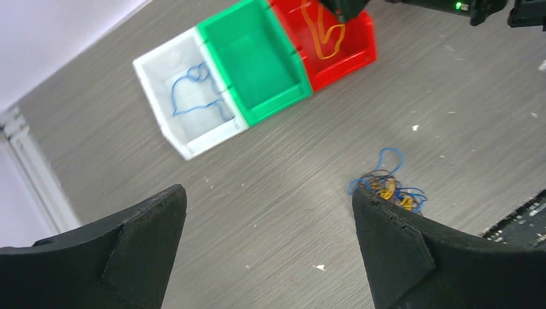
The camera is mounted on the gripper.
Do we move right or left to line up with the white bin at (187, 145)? Left.
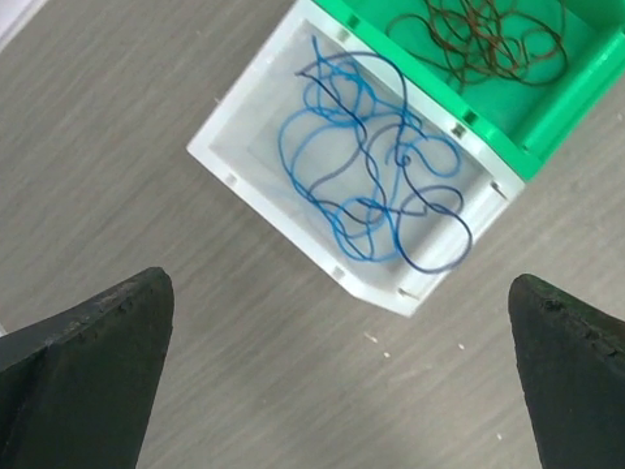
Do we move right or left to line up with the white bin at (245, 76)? Left.
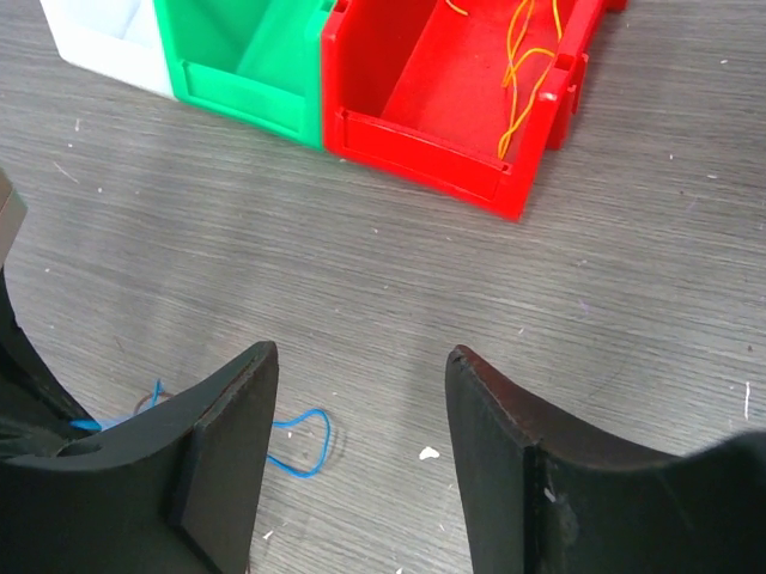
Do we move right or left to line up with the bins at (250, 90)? Left.
